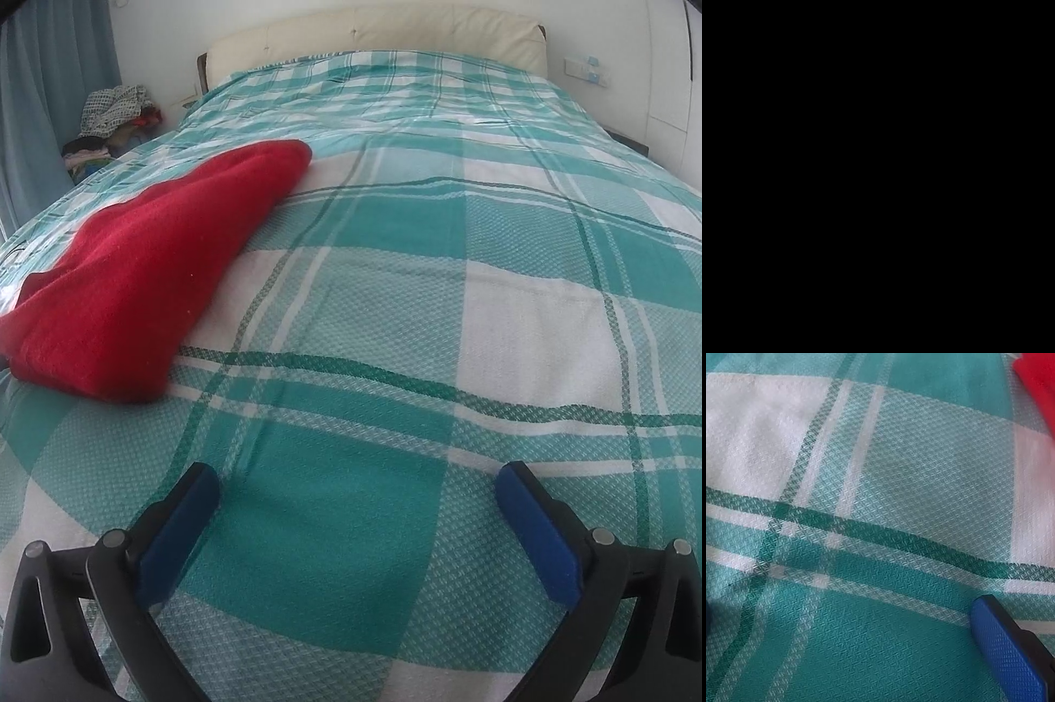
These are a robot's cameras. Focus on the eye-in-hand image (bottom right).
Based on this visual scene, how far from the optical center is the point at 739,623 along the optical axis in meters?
0.082

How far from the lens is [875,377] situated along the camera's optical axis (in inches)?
5.79

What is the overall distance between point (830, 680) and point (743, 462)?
0.087m

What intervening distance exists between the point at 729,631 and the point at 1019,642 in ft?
0.269

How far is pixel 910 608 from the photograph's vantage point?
0.090 m

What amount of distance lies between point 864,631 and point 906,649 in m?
0.013

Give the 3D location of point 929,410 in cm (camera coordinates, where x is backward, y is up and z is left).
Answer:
(-13.8, 5.5, -2.5)

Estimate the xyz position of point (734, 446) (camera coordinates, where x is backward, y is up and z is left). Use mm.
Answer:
(-117, 34, 61)

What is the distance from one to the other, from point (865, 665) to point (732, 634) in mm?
40

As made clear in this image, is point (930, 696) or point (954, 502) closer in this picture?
point (930, 696)

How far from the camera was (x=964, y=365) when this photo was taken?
16.2 cm

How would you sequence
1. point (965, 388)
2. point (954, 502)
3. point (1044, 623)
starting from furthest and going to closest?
point (965, 388), point (954, 502), point (1044, 623)

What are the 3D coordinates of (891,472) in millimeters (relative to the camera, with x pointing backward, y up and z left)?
(-118, 21, -5)

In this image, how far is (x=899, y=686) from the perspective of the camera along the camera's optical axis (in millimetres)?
78

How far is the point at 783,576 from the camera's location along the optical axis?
0.090m

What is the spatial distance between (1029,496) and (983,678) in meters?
0.077

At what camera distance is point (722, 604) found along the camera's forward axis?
8.4 centimetres

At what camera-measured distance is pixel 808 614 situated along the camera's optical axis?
8.5cm

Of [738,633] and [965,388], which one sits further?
[965,388]

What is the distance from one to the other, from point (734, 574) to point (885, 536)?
51 mm

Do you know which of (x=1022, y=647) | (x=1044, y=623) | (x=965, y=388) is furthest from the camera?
(x=965, y=388)

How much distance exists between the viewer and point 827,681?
76 mm

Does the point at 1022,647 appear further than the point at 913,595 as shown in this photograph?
No
